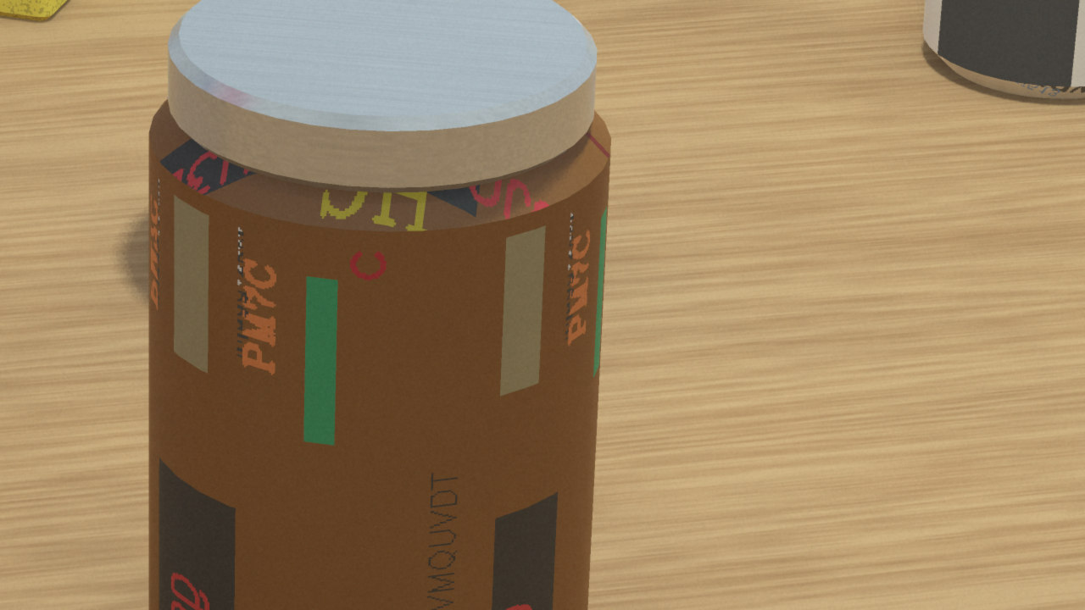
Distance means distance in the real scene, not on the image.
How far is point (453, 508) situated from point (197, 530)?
5.1cm

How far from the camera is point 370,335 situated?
0.78 meters

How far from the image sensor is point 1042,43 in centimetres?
114.2

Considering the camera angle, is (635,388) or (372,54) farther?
(635,388)

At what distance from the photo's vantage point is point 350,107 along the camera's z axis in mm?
774

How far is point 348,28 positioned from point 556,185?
52 millimetres

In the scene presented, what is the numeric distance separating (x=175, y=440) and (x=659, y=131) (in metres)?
0.33

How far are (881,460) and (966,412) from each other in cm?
3.3

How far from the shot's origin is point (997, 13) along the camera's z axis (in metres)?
1.14

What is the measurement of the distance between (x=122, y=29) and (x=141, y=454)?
248 millimetres

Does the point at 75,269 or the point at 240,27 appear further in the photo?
the point at 75,269

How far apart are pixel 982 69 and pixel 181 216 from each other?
1.326 feet

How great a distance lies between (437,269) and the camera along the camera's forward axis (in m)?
0.78

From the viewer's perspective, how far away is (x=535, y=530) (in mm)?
817

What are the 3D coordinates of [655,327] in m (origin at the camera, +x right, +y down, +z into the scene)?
(0.027, 0.005, 1.019)

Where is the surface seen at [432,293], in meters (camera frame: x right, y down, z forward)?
(-0.020, -0.002, 0.782)

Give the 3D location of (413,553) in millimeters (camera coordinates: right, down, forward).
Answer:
(-24, 46, 804)

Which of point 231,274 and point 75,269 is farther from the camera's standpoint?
point 75,269

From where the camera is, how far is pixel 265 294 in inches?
30.91

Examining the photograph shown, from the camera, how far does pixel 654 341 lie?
1012 mm

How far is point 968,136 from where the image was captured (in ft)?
3.70
